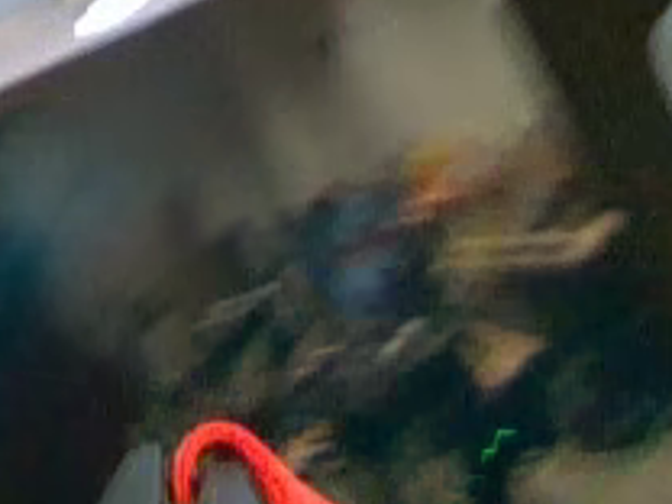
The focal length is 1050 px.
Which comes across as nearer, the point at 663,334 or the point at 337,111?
the point at 337,111

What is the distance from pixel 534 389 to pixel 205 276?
7.72 inches

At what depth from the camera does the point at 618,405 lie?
2.077 feet

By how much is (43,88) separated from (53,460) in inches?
8.05

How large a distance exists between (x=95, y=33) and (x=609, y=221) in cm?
31.6

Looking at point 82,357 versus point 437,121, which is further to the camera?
point 437,121

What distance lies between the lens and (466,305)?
61.3cm

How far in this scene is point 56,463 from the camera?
22.49 inches

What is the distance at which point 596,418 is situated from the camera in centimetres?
63.0

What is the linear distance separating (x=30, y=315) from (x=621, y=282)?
0.337 meters

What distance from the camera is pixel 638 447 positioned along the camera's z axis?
635mm

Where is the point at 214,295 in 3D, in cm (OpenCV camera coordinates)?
(-6.8, 2.3, 58.4)

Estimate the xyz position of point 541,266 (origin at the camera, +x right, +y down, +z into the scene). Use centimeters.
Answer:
(11.4, 0.6, 62.4)

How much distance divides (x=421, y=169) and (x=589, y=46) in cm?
12.9

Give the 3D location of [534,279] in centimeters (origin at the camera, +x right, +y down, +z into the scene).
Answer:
(11.0, 1.4, 62.3)

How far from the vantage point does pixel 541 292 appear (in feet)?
2.048

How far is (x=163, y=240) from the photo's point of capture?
579 millimetres

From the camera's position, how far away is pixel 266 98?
23.26 inches

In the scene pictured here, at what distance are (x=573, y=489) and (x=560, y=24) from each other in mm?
266

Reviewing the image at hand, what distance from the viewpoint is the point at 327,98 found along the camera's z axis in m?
0.599
